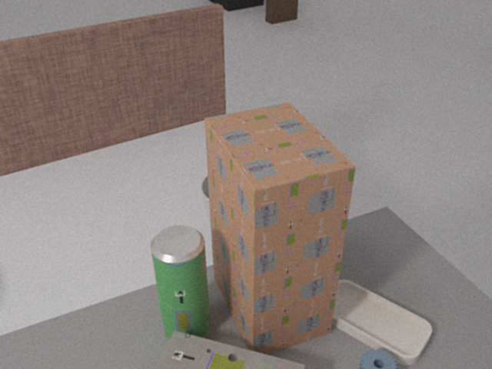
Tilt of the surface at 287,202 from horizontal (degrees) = 90
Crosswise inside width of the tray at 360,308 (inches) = 2.1
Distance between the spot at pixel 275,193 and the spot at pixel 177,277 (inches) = 5.6
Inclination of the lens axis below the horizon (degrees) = 36
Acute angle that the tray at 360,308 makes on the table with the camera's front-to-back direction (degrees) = 51
